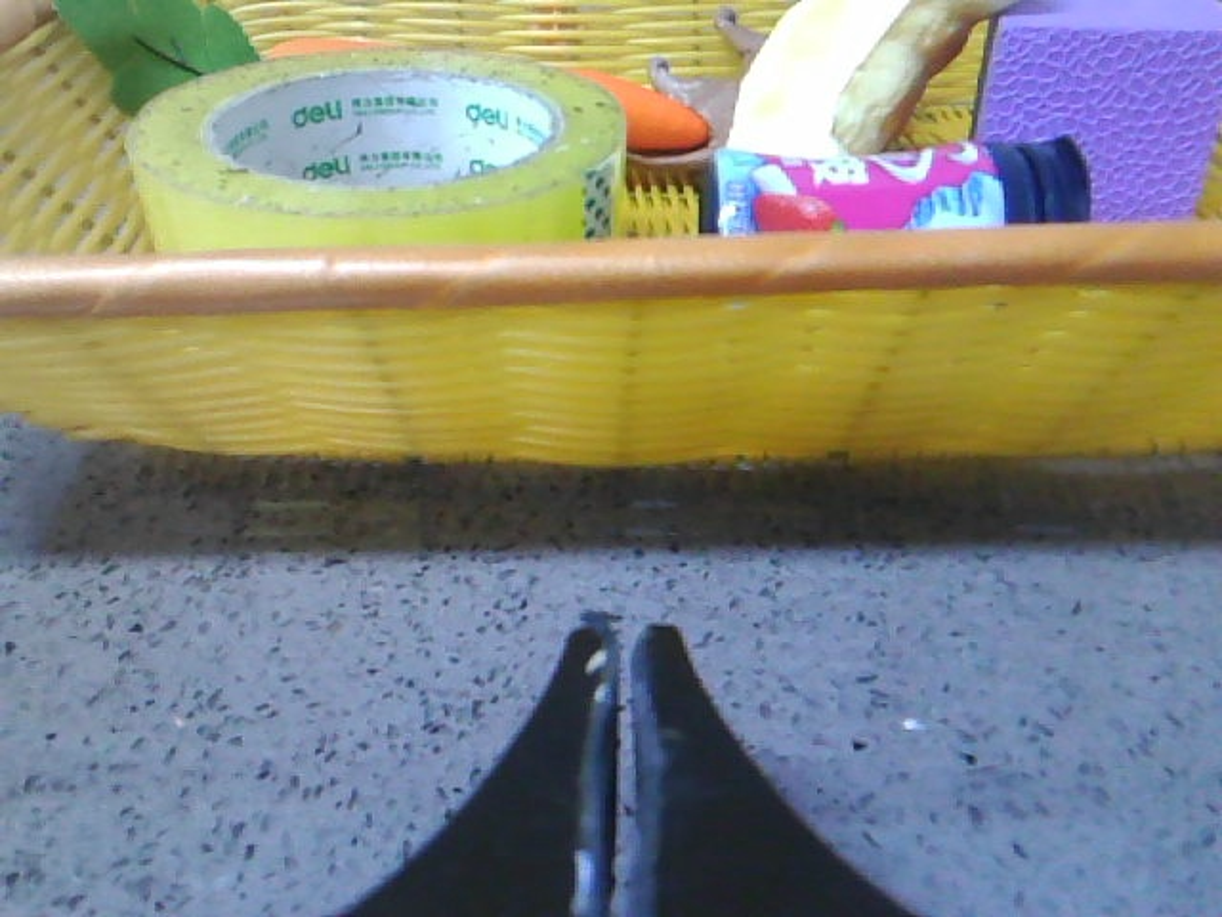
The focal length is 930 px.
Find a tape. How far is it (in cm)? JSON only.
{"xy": [371, 148], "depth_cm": 25.9}
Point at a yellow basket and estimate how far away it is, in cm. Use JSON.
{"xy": [646, 348], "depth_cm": 15.4}
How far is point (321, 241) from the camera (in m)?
0.178
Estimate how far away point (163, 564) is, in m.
0.184
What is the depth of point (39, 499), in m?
0.197
